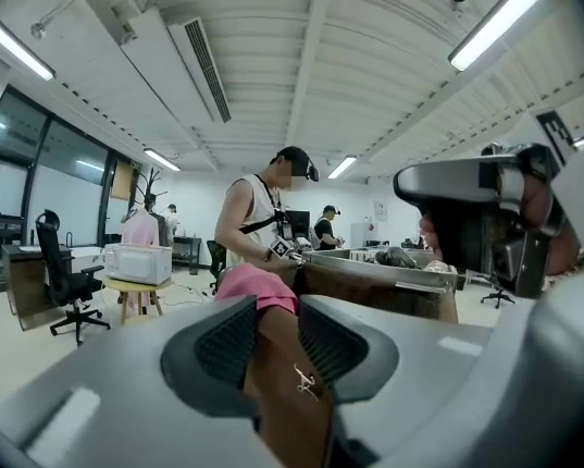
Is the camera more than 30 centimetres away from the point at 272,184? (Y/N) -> Y
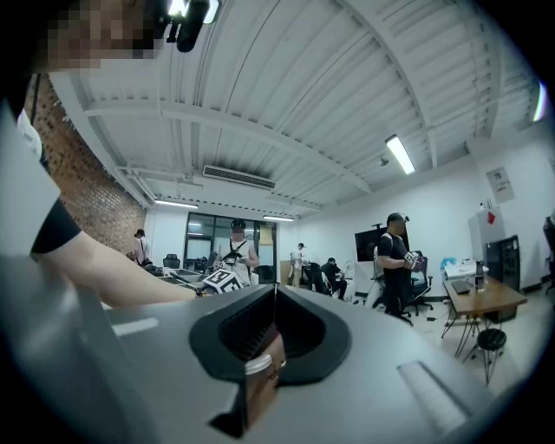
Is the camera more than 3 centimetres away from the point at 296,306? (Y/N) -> Y
